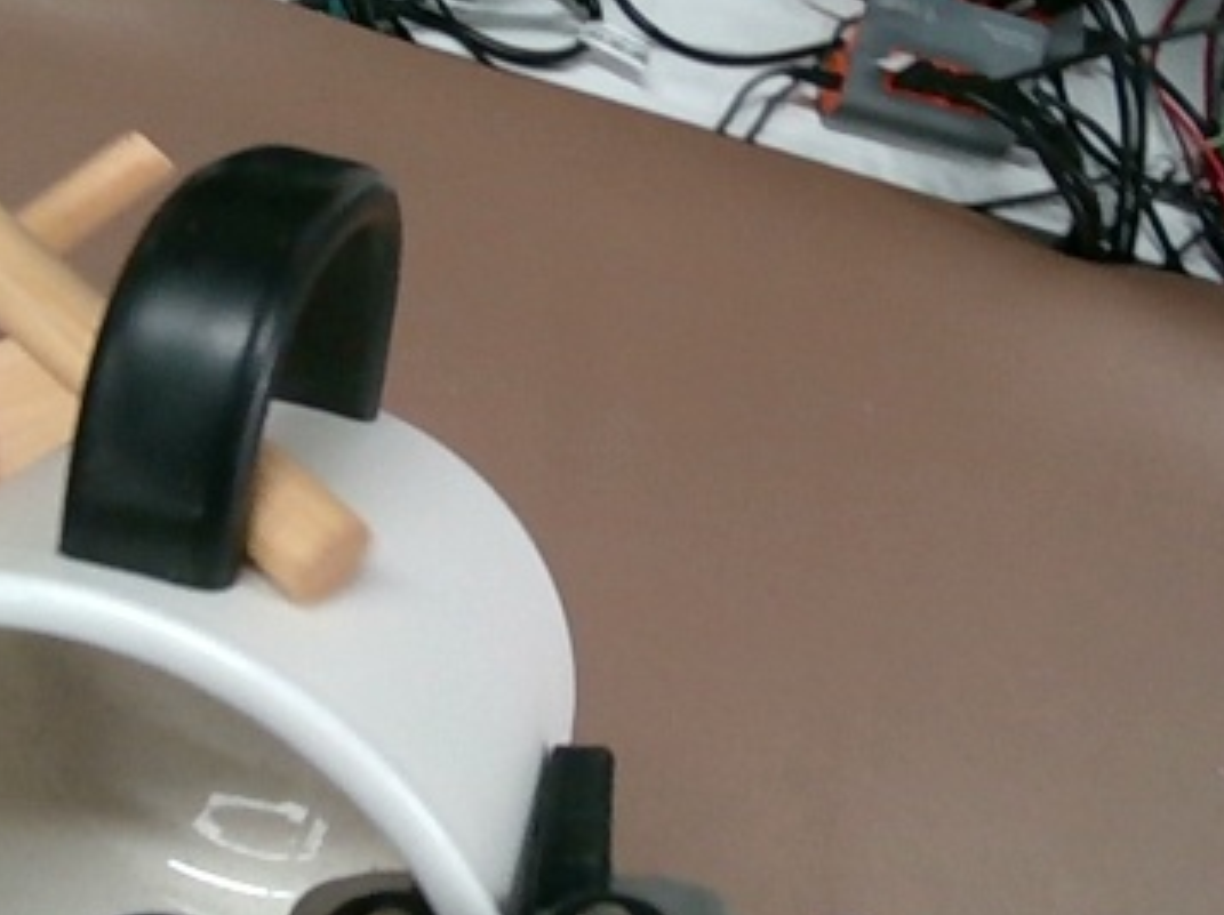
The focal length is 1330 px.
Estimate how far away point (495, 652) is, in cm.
14.6
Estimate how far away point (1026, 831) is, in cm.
51.3
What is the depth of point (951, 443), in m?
0.57
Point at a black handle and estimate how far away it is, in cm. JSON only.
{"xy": [255, 293], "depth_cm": 11.3}
